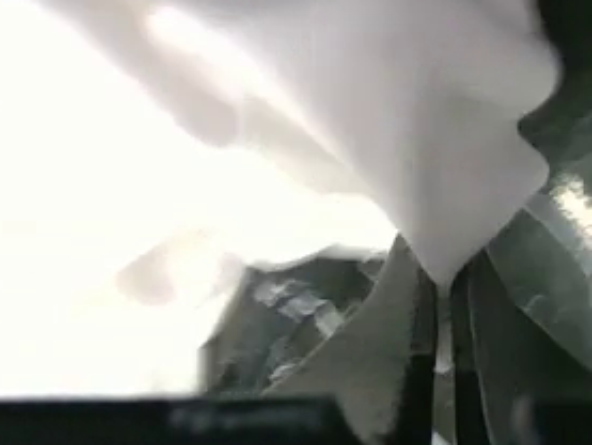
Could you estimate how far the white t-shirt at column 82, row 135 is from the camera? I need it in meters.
0.16
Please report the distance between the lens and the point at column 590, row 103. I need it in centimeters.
14
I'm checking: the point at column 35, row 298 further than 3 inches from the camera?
yep
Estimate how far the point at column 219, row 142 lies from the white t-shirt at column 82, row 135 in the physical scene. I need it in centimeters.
3
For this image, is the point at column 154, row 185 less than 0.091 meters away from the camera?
nope
